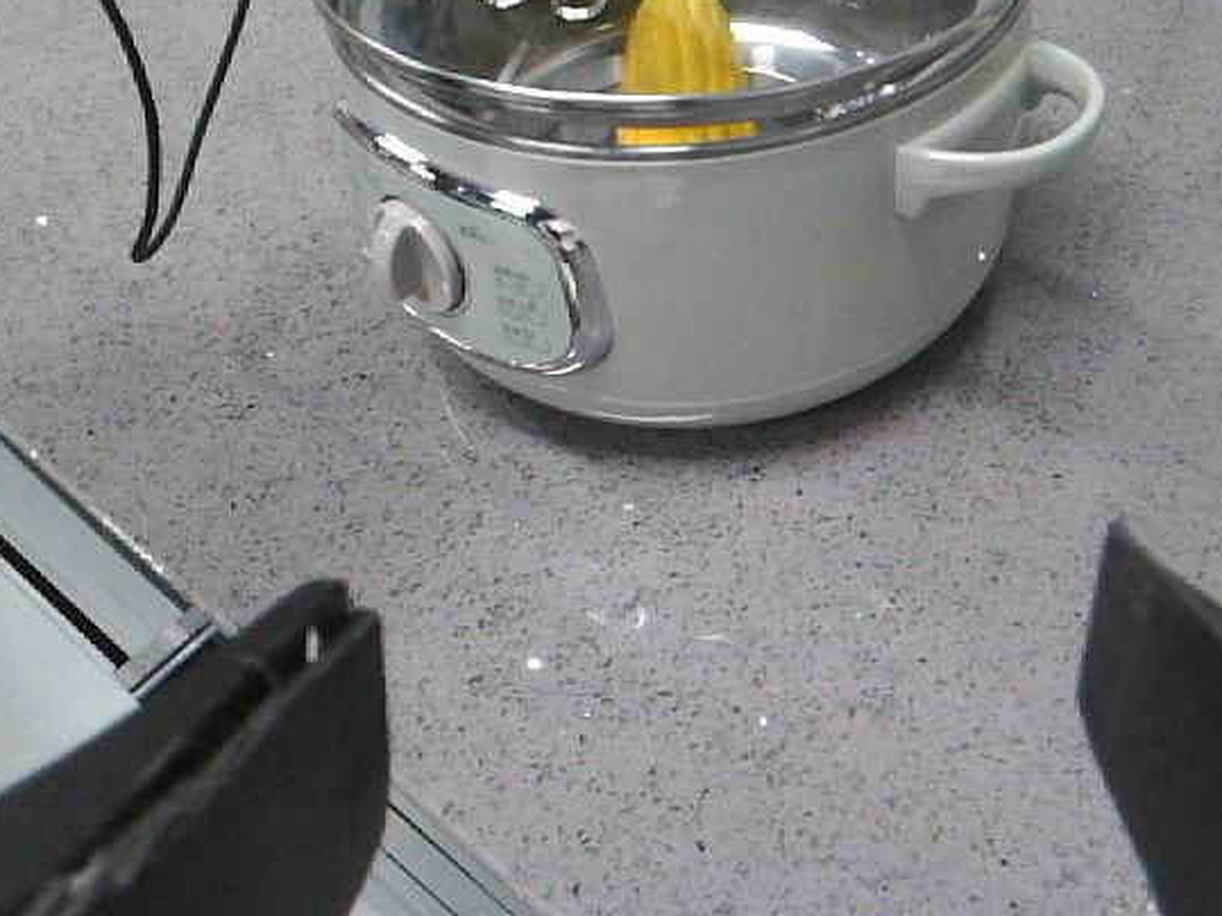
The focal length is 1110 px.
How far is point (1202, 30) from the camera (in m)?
0.573
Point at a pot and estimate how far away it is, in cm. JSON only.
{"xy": [740, 275], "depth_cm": 33.1}
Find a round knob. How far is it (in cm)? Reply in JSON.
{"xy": [418, 264], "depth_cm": 35.4}
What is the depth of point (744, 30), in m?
0.482
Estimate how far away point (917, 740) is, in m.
0.325
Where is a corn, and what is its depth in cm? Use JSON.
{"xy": [679, 41], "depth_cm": 42.2}
